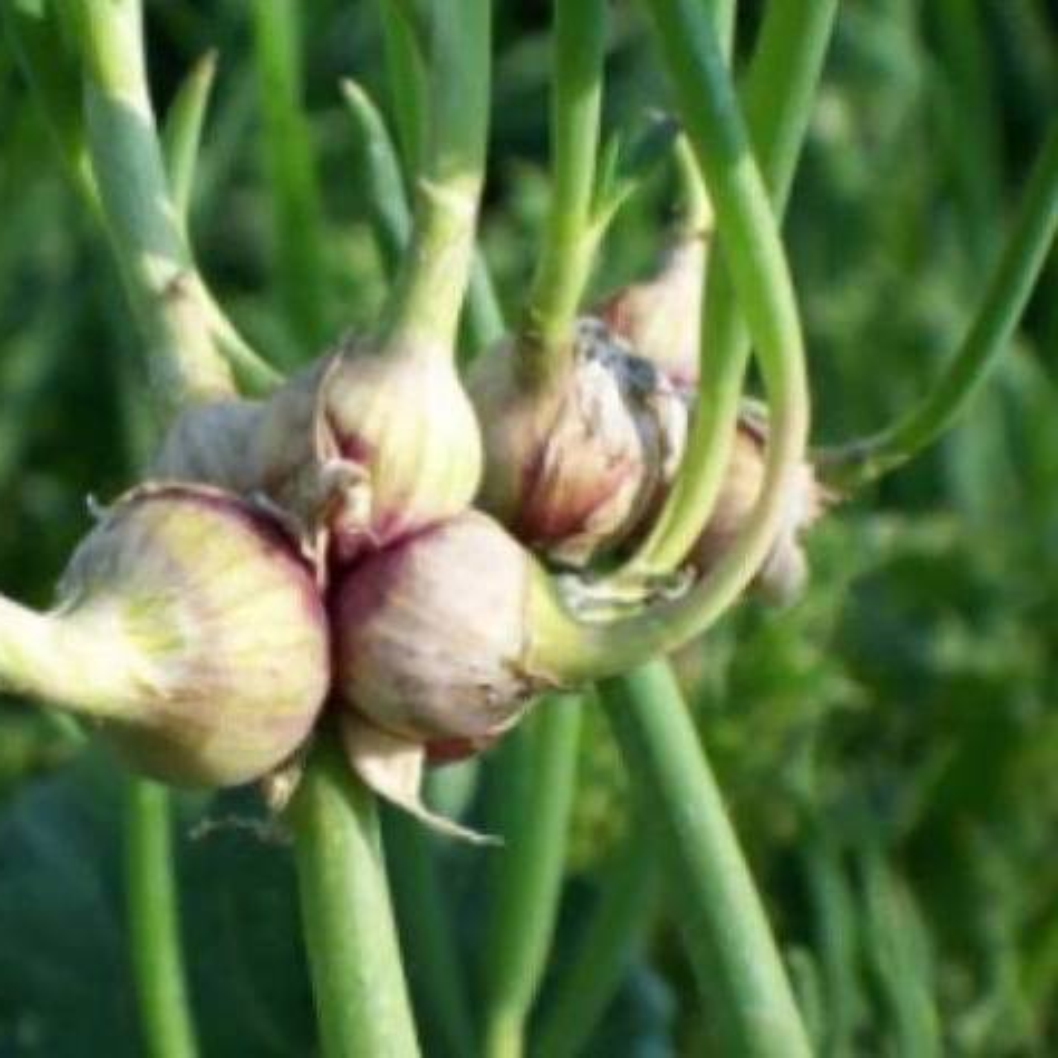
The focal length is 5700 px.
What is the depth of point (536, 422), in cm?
47.6
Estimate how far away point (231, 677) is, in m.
0.439
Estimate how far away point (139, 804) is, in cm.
56.3
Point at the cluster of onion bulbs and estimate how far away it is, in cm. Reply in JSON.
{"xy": [400, 539], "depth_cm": 45.1}
